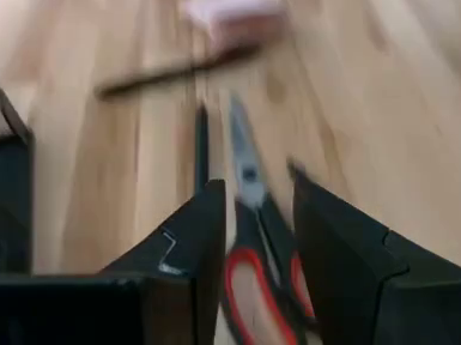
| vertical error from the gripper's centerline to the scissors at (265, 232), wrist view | Down by 8.3 centimeters |
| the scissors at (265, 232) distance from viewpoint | 23.7 centimeters |
